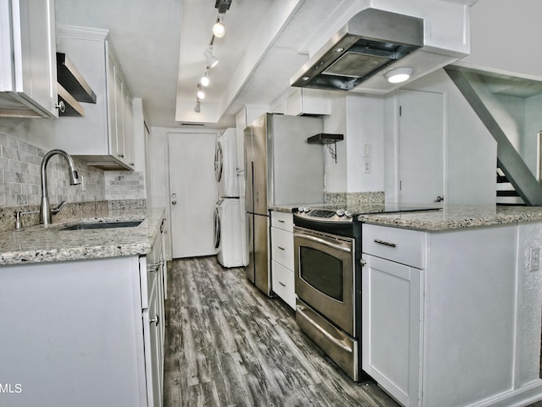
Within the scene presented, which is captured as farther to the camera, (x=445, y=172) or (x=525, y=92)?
(x=525, y=92)

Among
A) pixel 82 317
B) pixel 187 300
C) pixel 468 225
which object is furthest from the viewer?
pixel 187 300

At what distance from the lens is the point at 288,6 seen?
1.78 meters

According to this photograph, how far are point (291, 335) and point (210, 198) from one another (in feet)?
9.93

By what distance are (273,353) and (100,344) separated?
4.18 feet

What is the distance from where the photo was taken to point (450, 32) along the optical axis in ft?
5.28

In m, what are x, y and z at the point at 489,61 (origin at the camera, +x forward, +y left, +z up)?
(2.65, -2.01, 1.31)

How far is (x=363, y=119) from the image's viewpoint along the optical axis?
255 centimetres

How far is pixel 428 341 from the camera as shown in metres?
1.21

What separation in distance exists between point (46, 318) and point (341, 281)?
1.36 metres

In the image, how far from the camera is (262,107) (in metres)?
3.67

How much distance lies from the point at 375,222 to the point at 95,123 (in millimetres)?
1940

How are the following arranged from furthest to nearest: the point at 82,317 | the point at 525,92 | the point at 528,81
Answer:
1. the point at 525,92
2. the point at 528,81
3. the point at 82,317

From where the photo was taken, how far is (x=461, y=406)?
4.28ft

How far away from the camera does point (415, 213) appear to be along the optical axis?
5.15ft

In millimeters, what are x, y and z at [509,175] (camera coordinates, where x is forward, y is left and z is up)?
(3268, -2698, 315)

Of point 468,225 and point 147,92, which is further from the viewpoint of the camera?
point 147,92

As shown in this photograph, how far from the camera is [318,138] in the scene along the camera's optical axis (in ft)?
8.45

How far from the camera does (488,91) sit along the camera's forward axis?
3681mm

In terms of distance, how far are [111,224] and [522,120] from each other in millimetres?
6096

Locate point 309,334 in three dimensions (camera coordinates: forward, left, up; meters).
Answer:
(1.96, -0.27, -0.92)

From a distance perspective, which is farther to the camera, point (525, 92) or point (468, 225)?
point (525, 92)

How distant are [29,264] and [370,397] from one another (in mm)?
1601
